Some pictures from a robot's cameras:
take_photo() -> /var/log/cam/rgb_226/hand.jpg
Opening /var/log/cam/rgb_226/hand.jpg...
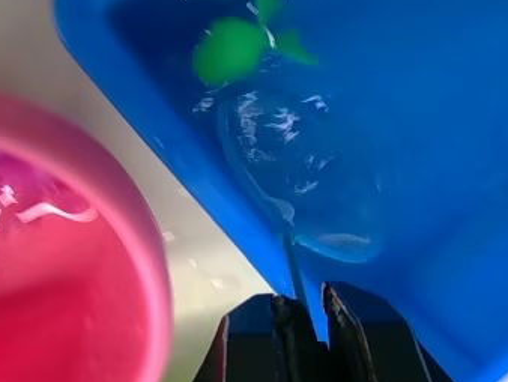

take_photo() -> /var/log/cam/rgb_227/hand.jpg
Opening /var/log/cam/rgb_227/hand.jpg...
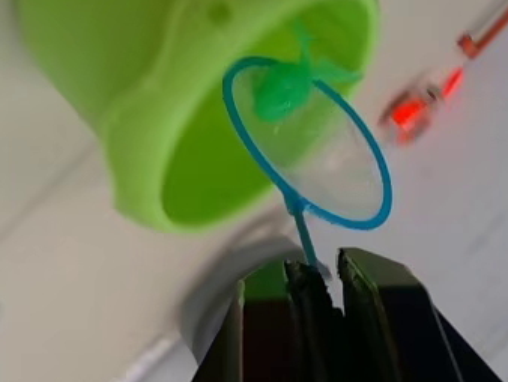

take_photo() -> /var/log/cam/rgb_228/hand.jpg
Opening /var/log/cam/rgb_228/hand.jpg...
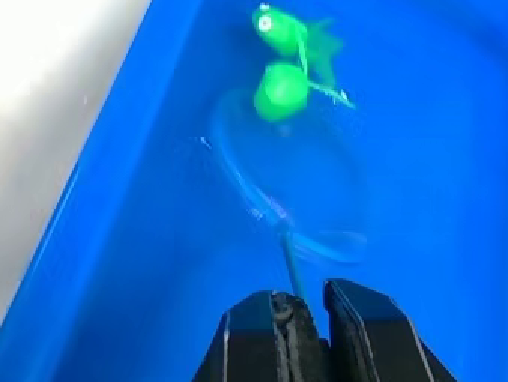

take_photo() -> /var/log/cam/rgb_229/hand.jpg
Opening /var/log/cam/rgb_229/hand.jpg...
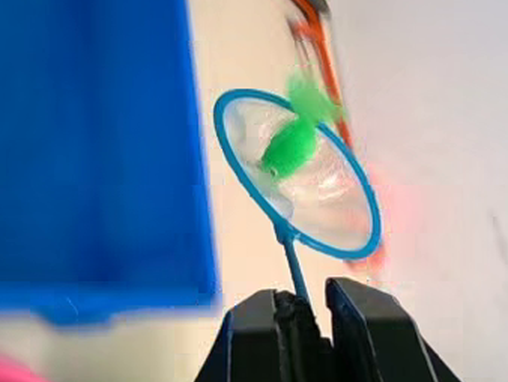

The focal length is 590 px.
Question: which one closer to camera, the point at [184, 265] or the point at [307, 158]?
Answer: Closer: the point at [307, 158]

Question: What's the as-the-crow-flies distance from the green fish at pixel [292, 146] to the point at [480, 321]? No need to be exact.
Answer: approx 18 inches

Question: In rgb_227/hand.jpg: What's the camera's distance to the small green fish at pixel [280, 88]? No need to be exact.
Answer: 7 inches from the camera.

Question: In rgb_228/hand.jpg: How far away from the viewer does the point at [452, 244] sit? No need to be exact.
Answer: I'd say 9 inches.

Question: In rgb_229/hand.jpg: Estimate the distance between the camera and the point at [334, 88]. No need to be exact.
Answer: Estimated at 26 inches.

